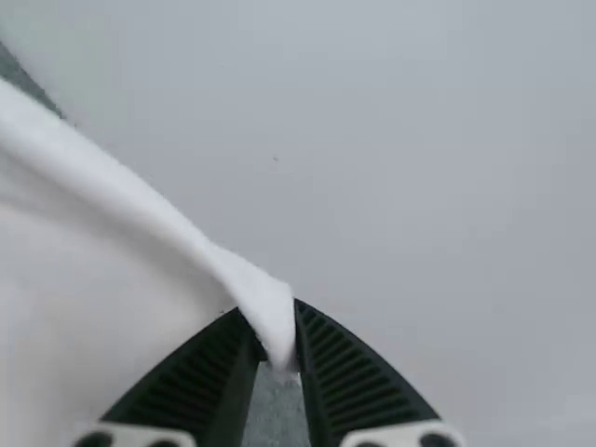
1. Less than 18 centimeters from the camera: is that where the point at 395,246 is?
no
2. In the actual world, the point at 323,119 is how far from the point at 433,103? I need it in cm.
7.7 centimeters
3. Depth reading at the point at 299,88? I need it in cm.
29.7 centimeters
4. From the viewpoint of this shot, is the point at 433,103 under 50 centimeters away?
yes
